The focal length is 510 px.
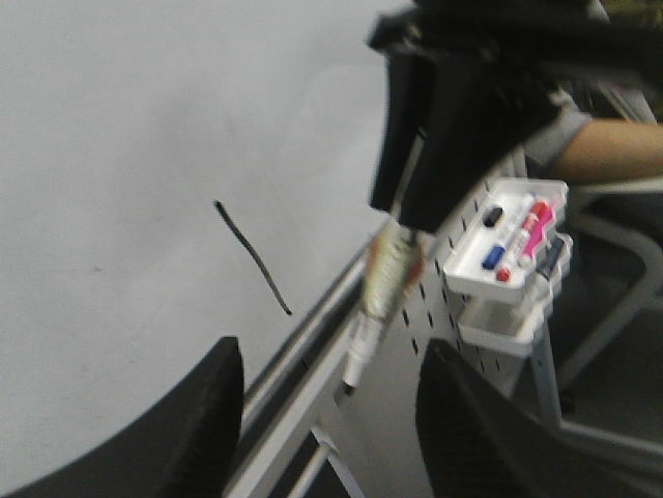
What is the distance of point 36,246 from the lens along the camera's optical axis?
217mm

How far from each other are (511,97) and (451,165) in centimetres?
3.4

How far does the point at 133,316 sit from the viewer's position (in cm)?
25.4

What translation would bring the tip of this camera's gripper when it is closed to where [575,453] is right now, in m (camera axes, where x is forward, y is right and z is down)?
(-0.044, 0.034, -0.002)

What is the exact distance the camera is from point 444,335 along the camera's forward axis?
0.576m

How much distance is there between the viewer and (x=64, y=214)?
22.5 cm

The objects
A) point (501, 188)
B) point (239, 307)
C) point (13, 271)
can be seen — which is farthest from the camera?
point (501, 188)

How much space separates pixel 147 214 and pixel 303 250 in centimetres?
12.4

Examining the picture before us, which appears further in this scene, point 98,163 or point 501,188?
point 501,188

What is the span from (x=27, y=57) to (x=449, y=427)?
21.4 centimetres

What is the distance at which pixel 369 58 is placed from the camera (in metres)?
0.405

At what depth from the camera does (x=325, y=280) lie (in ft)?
1.241

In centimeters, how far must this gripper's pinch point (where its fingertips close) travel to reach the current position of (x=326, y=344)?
28.3

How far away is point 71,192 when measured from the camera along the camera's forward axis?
22.7 centimetres

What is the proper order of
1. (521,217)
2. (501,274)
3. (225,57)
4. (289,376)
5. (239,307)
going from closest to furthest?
1. (225,57)
2. (239,307)
3. (289,376)
4. (501,274)
5. (521,217)

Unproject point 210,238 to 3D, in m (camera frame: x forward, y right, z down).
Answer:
(0.289, -0.069, 0.005)

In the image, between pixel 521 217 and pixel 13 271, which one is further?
pixel 521 217

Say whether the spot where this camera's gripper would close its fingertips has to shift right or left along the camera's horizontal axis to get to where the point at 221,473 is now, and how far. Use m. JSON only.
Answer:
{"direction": "left", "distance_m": 0.020}

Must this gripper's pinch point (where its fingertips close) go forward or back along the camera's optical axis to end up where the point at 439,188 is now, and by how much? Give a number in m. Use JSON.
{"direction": "forward", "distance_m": 0.089}

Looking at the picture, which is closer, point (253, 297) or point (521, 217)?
point (253, 297)

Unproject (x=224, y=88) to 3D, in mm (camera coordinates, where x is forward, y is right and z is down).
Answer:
(291, -61, -79)

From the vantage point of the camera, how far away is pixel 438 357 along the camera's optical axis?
0.332 feet

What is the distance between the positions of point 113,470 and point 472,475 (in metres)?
0.053

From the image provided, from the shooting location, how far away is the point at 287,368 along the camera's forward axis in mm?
345

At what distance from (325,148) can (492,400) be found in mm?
296

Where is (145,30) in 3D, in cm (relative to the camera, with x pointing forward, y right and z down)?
(25.1, -9.1, -9.6)

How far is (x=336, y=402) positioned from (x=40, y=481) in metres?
0.357
